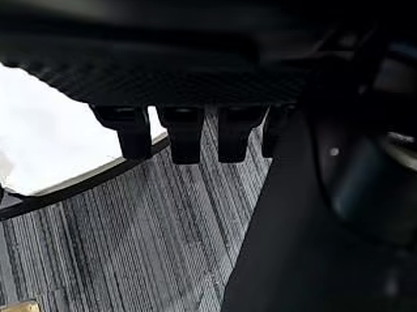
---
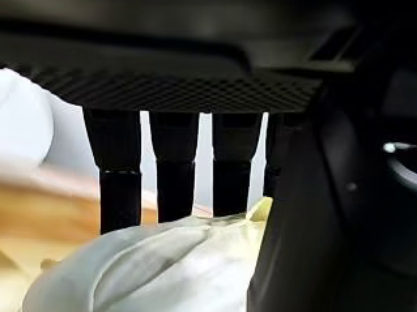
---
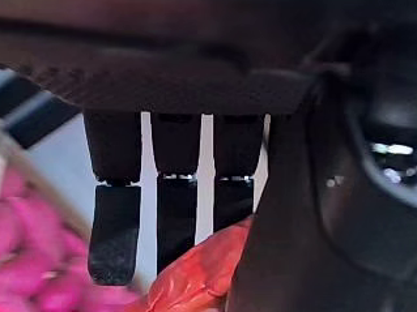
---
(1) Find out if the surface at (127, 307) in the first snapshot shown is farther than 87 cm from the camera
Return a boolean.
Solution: false
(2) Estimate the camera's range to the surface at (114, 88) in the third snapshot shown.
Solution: 6.8 cm
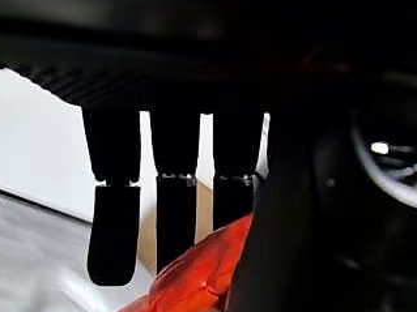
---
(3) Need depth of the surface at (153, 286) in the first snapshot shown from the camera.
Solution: 61.9 cm
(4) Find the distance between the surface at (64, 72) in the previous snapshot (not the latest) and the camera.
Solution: 6.4 cm
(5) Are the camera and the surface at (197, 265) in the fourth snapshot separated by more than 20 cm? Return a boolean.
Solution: false
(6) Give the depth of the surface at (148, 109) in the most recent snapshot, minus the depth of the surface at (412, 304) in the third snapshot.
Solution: 2.4 cm
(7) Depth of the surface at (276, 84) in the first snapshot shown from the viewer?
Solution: 7.0 cm
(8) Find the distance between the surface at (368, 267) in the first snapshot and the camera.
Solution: 4.7 cm
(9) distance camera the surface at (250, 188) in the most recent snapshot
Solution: 15.3 cm
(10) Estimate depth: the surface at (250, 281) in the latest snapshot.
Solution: 7.6 cm
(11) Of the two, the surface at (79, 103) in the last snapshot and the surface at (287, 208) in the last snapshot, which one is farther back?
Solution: the surface at (79, 103) in the last snapshot
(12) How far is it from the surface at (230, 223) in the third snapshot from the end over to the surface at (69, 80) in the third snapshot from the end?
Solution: 5.6 cm
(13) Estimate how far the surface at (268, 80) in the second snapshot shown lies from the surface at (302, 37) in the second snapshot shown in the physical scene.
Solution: 1.2 cm
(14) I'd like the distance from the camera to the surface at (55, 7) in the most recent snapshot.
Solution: 5.0 cm
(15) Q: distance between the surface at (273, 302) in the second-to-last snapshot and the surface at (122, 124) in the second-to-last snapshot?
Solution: 9.1 cm
